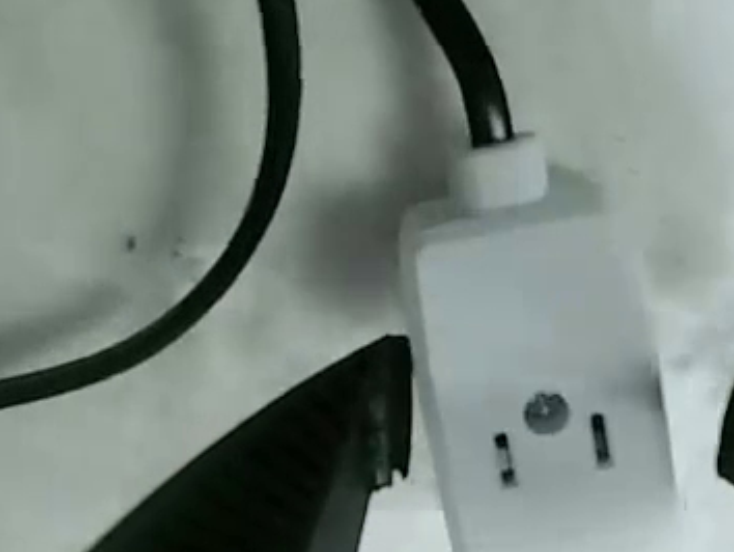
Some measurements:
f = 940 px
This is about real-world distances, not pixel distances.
> The spot at pixel (65, 360) from the spot at pixel (490, 384), distance?
6.0 cm.
> Could you work out the distance between the spot at pixel (5, 382) and the spot at pixel (706, 57)?
10.2 cm.
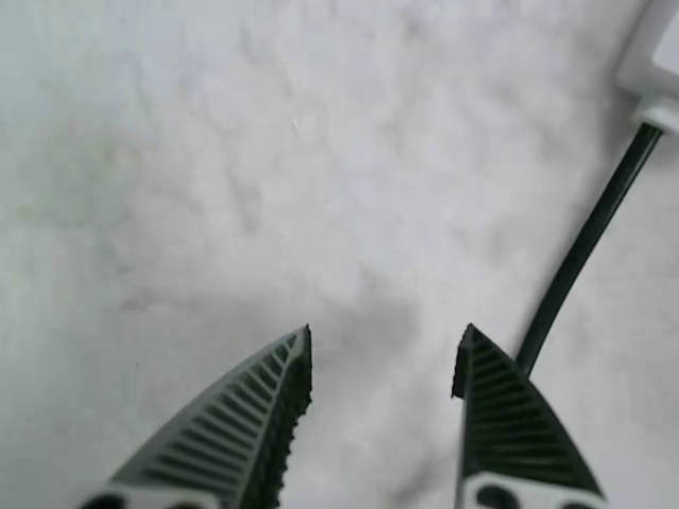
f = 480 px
> The spot at pixel (545, 351) from the spot at pixel (539, 432), distance?
4.6 cm.
> Could you work out the distance between the spot at pixel (435, 273) and the spot at pixel (522, 268)?
2.2 cm.
